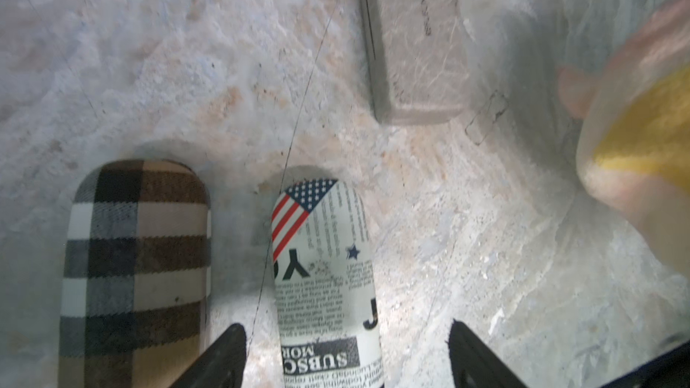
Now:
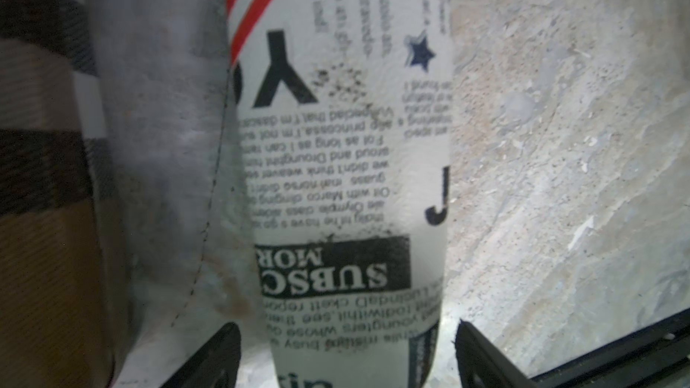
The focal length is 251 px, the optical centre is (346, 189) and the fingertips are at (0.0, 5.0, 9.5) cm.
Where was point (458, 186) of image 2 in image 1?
[398, 297]
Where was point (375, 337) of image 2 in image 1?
out of view
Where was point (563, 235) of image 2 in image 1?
[482, 324]
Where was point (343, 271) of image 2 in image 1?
[325, 358]
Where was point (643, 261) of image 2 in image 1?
[555, 339]
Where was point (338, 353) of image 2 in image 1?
out of view
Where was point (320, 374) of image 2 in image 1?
out of view
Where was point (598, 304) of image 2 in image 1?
[528, 378]
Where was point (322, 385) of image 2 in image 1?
out of view
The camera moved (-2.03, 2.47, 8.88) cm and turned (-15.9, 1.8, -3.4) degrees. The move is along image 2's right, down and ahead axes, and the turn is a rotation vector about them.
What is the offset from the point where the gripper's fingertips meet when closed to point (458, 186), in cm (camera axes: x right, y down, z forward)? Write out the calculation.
Match in image 1: (398, 297)
Lens distortion: small
With the camera's turn undone = (398, 297) rotated by (15.9, -1.8, 3.4) degrees = (382, 224)
Shift in x = 382 - 458 = -76 px
Pixels from centre = 382 - 346 = 36 px
Depth = (focal length * move right - pixels from centre * move ahead) / shift = (251 * (-2.03) - 36 * 8.88) / (-76) = (-509.53 - 319.68) / (-76) = -829.21 / (-76) = 10.9 cm
Right of the camera = (x - centre x) * depth / focal length = (458 - 346) * 10.9 / 251 = 4.9 cm
Down from the camera = (y - centre y) * depth / focal length = (186 - 189) * 10.9 / 251 = -0.1 cm
Offset = (right, down, depth) - fingertips = (4.9, -0.1, 10.9) - (0.0, 5.0, 9.5) = (4.9, -5.1, 1.4) cm
Between the fingers? no
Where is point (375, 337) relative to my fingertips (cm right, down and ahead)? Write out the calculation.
Match in image 1: out of view, so can't triangulate
Depth by eye ≈ 7.6 cm
Right of the camera ≈ 0.9 cm
Down from the camera ≈ 4.2 cm
Offset = (right, down, depth) - fingertips = (0.9, 4.2, 7.6) - (0.0, 5.0, 9.5) = (0.9, -0.8, -1.9) cm
Between the fingers? maybe
